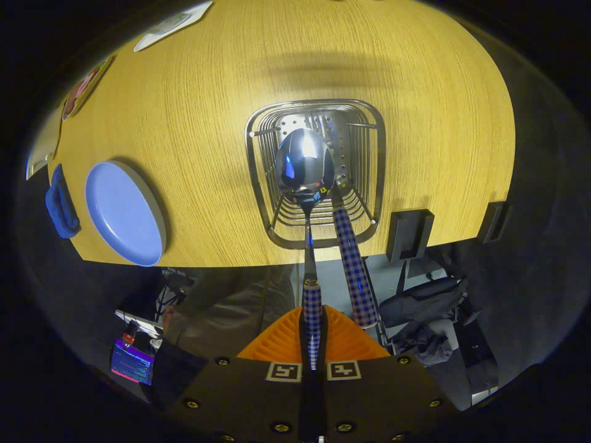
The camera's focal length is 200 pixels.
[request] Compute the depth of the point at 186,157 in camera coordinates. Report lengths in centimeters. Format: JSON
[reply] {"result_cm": 20.5}
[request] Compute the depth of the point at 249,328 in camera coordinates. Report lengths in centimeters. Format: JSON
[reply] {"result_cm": 32.7}
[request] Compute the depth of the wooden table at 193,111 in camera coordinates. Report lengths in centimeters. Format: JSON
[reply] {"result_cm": 17.5}
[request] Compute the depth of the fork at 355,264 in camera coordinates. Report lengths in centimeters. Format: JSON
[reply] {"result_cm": 11.5}
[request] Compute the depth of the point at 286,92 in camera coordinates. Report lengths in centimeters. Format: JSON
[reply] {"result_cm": 15.8}
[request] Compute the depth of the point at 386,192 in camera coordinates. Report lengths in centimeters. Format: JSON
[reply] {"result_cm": 20.9}
